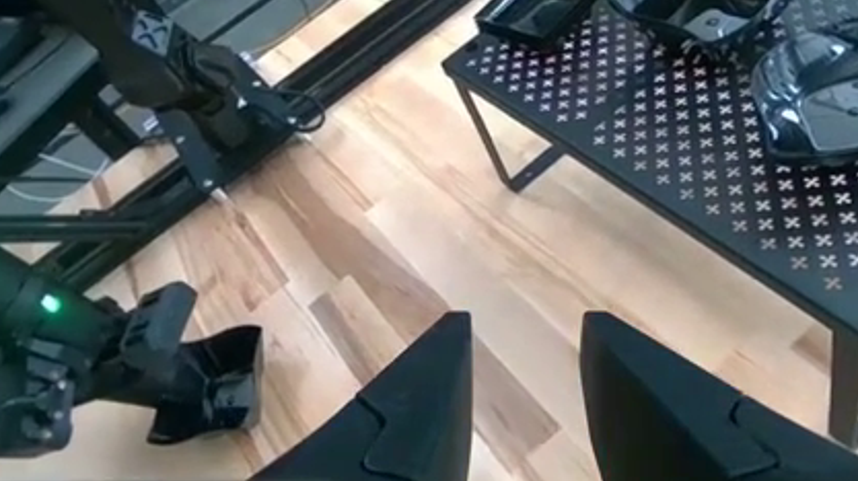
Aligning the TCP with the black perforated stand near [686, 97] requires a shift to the right.
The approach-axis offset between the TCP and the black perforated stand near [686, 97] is 27.9cm.
